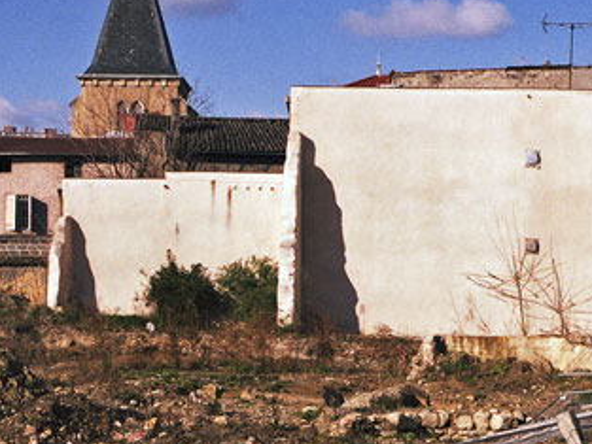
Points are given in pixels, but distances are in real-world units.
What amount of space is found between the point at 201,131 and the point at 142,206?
1506cm

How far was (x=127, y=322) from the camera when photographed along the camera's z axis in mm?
32149

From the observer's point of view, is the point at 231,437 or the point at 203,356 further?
the point at 203,356

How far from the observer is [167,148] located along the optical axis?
46826mm

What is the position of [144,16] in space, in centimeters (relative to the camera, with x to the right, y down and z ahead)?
(-863, -1176, 7543)

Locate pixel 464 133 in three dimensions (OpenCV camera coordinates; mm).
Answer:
(4047, -2140, 31878)

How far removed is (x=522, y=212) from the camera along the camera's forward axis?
31.6 metres

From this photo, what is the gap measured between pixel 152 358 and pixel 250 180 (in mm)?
6722

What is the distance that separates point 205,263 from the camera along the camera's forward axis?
3310 cm

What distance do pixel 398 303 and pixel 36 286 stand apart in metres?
10.3

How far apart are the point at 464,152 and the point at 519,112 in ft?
5.27

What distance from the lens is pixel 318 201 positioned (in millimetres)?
32092

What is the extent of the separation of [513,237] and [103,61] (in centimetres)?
4721

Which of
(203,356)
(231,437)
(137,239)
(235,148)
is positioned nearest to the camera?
(231,437)

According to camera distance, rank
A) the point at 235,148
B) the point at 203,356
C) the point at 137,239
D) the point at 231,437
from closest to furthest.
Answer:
the point at 231,437, the point at 203,356, the point at 137,239, the point at 235,148

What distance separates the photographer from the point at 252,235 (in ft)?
108

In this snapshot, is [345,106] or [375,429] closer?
[375,429]

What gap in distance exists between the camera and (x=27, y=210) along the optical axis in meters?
52.3

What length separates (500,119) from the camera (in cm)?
3174

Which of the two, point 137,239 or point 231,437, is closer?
point 231,437

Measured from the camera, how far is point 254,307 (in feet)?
105

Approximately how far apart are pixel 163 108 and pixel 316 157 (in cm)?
4273

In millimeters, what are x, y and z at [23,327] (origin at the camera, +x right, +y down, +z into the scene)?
(-6346, 2465, 30906)
